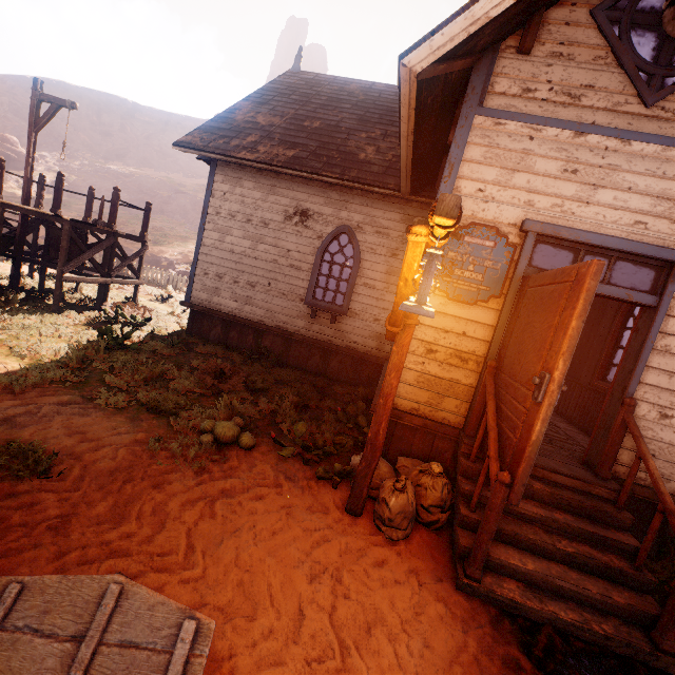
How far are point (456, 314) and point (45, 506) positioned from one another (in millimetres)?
4692

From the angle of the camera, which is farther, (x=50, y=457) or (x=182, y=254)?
(x=182, y=254)

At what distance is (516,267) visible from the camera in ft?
13.9

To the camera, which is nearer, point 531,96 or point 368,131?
point 531,96

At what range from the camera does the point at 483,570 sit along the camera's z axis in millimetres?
3279

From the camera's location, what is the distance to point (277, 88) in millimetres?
11891

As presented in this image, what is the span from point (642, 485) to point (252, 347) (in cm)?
831

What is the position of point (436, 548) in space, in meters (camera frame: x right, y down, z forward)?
(1.05, 2.26, 3.61)

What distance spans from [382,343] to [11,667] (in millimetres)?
7775

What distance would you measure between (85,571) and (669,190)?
22.2 feet

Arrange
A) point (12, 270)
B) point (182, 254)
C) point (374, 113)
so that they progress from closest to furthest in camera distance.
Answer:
point (12, 270) → point (374, 113) → point (182, 254)

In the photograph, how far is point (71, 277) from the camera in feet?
27.8

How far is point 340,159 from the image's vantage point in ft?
28.2

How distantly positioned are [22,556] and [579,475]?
5.38m

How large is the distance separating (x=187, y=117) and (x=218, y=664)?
83.2 meters

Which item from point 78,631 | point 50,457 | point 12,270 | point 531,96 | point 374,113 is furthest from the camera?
point 374,113

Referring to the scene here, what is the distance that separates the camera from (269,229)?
902 centimetres

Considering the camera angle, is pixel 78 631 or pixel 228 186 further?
pixel 228 186

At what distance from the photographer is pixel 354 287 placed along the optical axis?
8719mm

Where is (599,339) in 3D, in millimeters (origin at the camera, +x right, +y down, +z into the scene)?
(5357, 32, 6898)

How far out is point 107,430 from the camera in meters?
4.18

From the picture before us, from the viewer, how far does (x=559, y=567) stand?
333 cm

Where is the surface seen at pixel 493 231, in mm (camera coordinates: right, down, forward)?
(1981, -1349, 4297)
